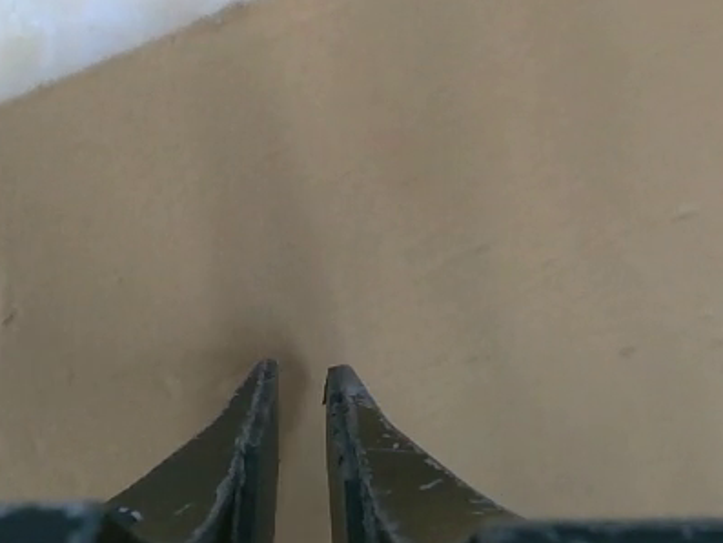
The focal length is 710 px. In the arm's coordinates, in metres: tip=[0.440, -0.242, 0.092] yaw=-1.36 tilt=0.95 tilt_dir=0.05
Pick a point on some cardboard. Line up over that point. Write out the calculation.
Cardboard: pixel (501, 164)
Going straight down, the gripper lands at: (286, 377)
Offset right in the image ≈ 0.057 m
Offset up in the image ≈ 0.055 m
Image right, in the arm's axes = (cos(yaw), sin(yaw)) = (cos(-1.36), sin(-1.36)) = (0.209, -0.978)
Image up, in the arm's axes = (-sin(yaw), cos(yaw)) = (0.978, 0.209)
Move = offset right × image right + offset up × image up = 0.057 × (0.209, -0.978) + 0.055 × (0.978, 0.209) = (0.066, -0.044) m
Target = tip + move = (0.440, -0.242) + (0.066, -0.044) = (0.506, -0.286) m
Distance to move = √(0.066² + (-0.044)²) = 0.079 m
Lined up before moving (within 0.02 m)? 0.079 ≥ 0.02, so no
